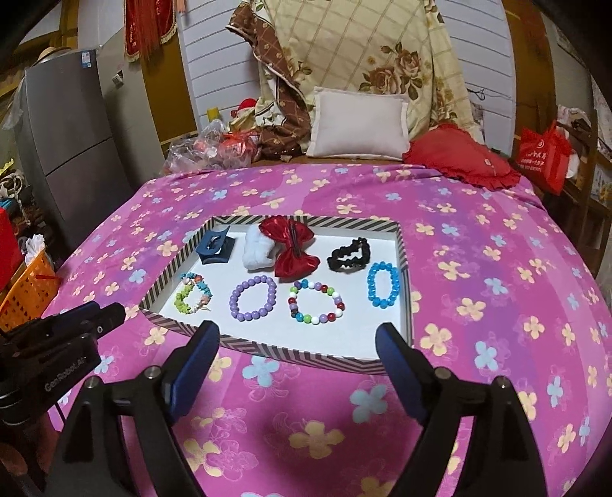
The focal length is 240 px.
- Find the distance between the surface at 287,427 and the surface at 310,452.
- 3 centimeters
- Checking: how far is the surface at 133,132 from my camera right now?
- 123 centimeters
- depth from camera for the surface at 427,264
- 30 centimeters
- Distance from the surface at 427,264 to the surface at 147,244?
- 56 centimeters
- Under 32 centimeters from the camera, the surface at 147,244? Write 1 for yes and 0 for no.
- 0
- What is the distance between the camera and the surface at 416,308?
- 25 centimeters
- which is nearer, the surface at 287,427 or the surface at 363,140
- the surface at 287,427
